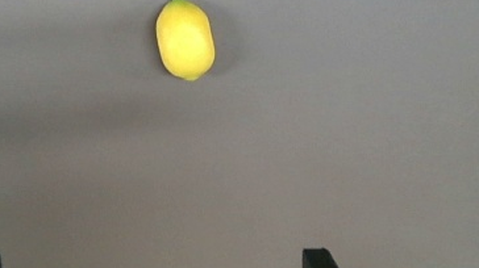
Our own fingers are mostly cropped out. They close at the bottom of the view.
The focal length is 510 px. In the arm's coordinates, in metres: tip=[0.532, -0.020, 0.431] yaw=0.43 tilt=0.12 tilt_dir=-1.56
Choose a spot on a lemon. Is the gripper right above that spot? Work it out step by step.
Lemon: pixel (186, 38)
Spot straight below the gripper: (190, 50)
Offset right in the picture ≈ -0.004 m
Offset up in the picture ≈ 0.012 m
Picture right, in the arm's axes = (cos(yaw), sin(yaw)) = (cos(0.43), sin(0.43)) = (0.909, 0.417)
Picture up, in the arm's axes = (-sin(yaw), cos(yaw)) = (-0.417, 0.909)
Move = offset right × picture right + offset up × picture up = -0.004 × (0.909, 0.417) + 0.012 × (-0.417, 0.909) = (-0.009, 0.009) m
Target = tip + move = (0.532, -0.020) + (-0.009, 0.009) = (0.523, -0.011) m
Length of the move = √((-0.009)² + 0.009²) = 0.013 m
Lined up (within 0.02 m)? 0.013 < 0.02, so yes
